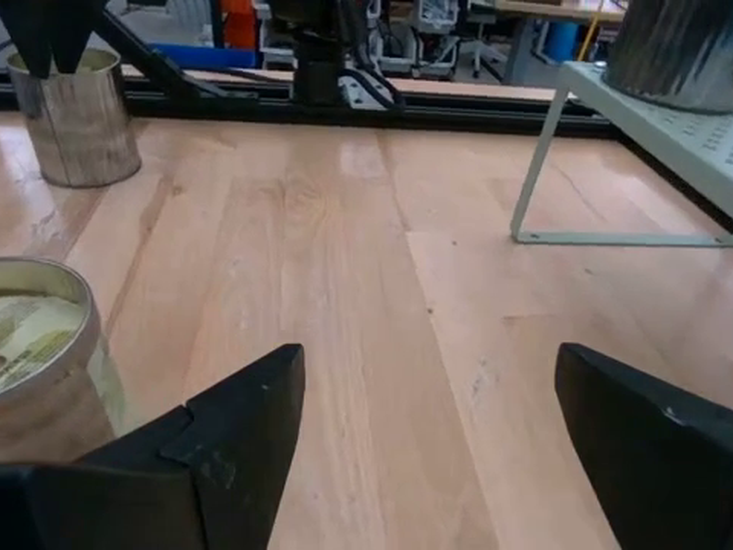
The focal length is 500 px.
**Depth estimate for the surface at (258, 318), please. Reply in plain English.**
In this image, the depth of the surface at (258, 318) is roughly 30.1 cm.

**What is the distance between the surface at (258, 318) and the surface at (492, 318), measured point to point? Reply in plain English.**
The distance from the surface at (258, 318) to the surface at (492, 318) is 14.8 cm.

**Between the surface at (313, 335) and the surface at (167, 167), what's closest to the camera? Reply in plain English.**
In the depth comparison of the surface at (313, 335) and the surface at (167, 167), the closer one is the surface at (313, 335).

